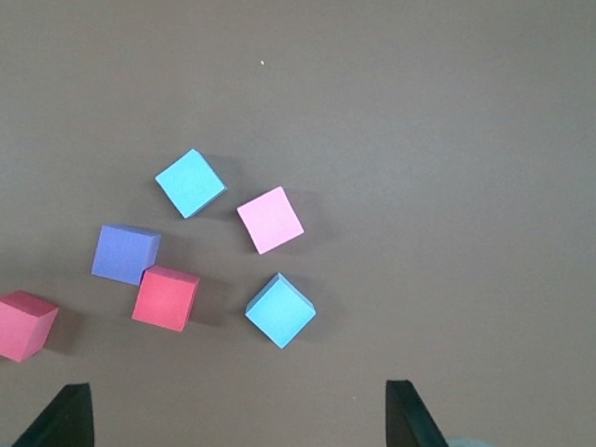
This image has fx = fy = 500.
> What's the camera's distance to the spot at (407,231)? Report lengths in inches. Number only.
25.7
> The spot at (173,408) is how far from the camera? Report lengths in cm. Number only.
65.0
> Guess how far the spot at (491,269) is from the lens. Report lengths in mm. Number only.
658
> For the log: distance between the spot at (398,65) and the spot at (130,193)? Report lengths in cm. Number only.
38.5
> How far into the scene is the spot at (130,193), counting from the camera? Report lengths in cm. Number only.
63.8
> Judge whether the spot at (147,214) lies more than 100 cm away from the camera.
no
